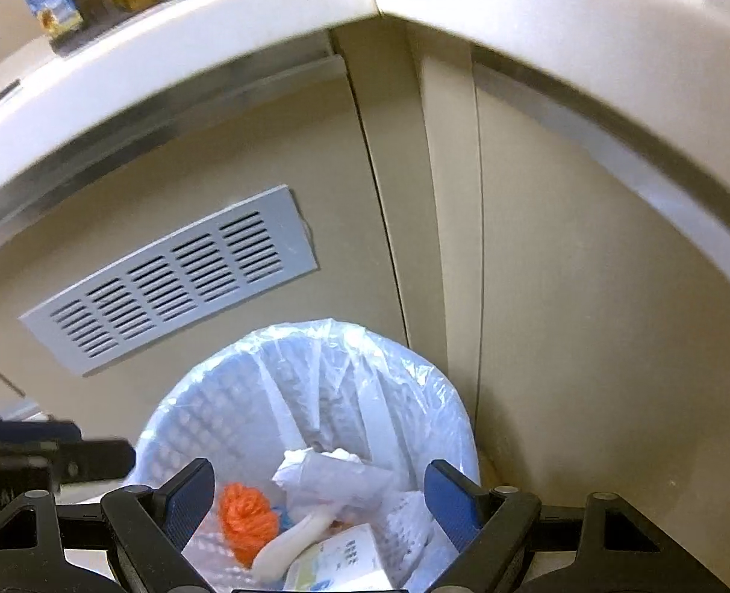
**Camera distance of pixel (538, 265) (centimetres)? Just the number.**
22.8

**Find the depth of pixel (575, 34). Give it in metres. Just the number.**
0.104

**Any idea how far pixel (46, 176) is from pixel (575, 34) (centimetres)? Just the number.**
27.2

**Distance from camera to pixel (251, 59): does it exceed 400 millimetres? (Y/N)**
N

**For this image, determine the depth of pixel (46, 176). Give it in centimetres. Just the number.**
21.5

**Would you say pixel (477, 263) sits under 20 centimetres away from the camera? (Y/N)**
N

